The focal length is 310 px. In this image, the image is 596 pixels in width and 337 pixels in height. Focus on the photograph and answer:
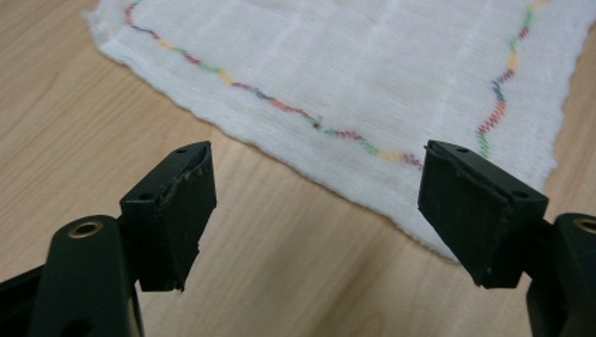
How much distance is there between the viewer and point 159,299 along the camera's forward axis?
0.414 ft

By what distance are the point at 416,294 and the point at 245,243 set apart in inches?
2.89

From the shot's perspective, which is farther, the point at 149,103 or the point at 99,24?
the point at 99,24

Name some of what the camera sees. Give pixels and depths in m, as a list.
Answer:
- cloth (352,63): 0.173 m

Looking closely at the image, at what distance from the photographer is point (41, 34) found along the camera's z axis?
207 millimetres

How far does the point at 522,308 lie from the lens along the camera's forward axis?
0.114 metres

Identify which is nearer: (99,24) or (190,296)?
(190,296)

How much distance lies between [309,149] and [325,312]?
73 millimetres

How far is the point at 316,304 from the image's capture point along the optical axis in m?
0.121

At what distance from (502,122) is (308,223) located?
10.8 cm

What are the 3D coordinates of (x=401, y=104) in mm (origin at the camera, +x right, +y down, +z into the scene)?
(55, -33, 158)

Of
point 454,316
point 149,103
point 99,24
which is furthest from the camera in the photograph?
point 99,24

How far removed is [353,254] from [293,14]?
0.153m

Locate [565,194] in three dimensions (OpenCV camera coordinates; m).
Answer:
(0.117, 0.012, 0.131)

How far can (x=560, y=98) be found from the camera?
152mm

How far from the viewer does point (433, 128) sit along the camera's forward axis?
0.150m

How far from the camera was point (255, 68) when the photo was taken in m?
0.177

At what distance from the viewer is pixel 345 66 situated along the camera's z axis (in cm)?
17.2
